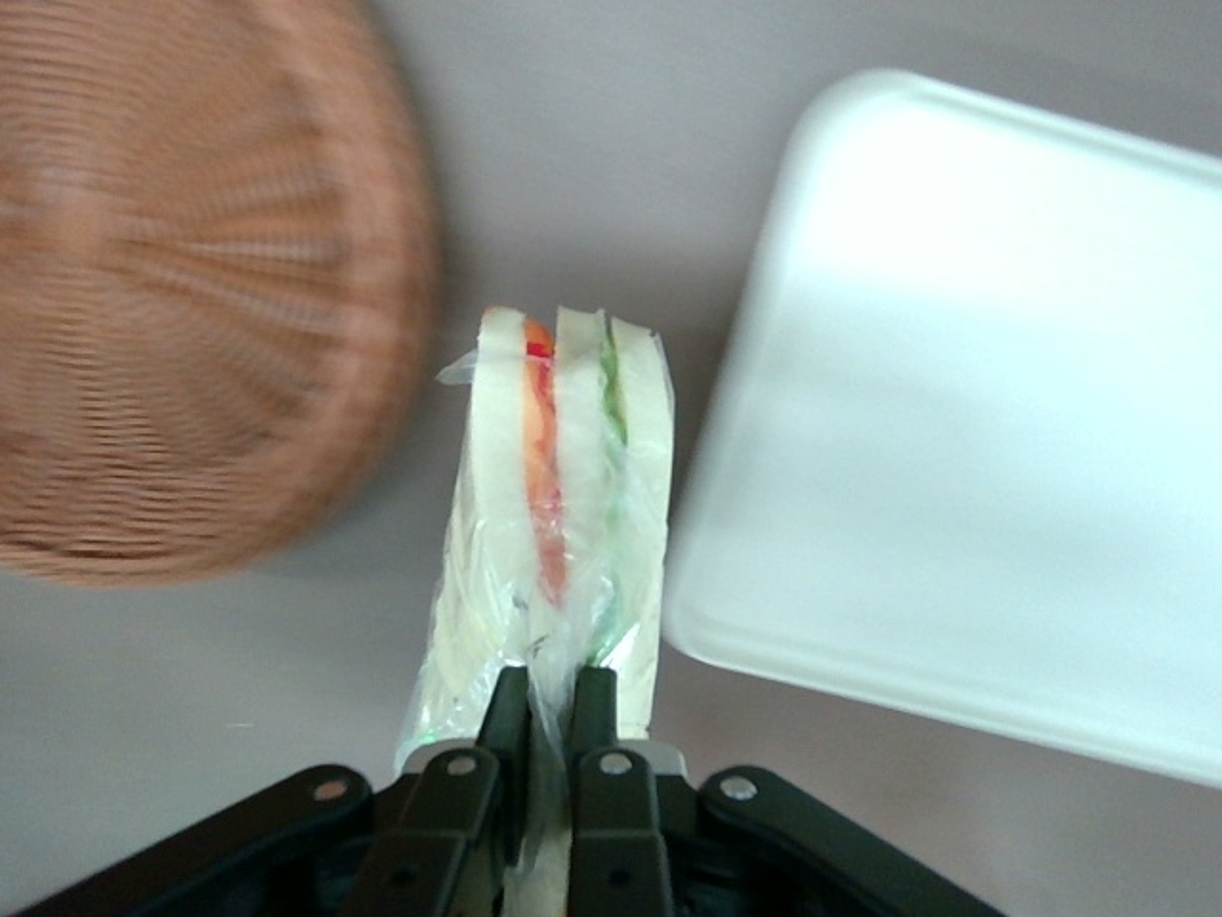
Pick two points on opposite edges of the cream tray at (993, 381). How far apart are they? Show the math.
Actual size ≈ 27.8 cm
Edge pixels: (935, 717), (1080, 123)
Size in the image = sqrt((1080 - 935)^2 + (717 - 123)^2) = 611 px
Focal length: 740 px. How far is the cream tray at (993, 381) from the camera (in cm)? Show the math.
Depth = focal length * actual size / size in the image = 740 * 27.8 / 611 = 33.7 cm
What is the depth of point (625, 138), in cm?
28.1
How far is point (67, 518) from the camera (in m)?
0.324
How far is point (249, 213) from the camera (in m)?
0.291
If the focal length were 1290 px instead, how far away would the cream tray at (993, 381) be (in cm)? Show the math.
Depth = focal length * actual size / size in the image = 1290 * 27.8 / 611 = 58.7 cm
